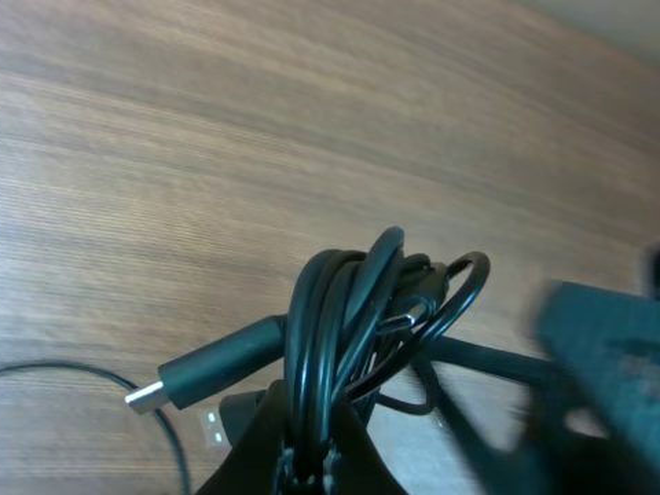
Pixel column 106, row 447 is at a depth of 0.227 meters.
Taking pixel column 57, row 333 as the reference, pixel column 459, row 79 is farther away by 0.180 meters.
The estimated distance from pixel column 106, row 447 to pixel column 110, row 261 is 0.100 meters.
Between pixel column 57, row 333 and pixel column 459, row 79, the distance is 0.377 meters.
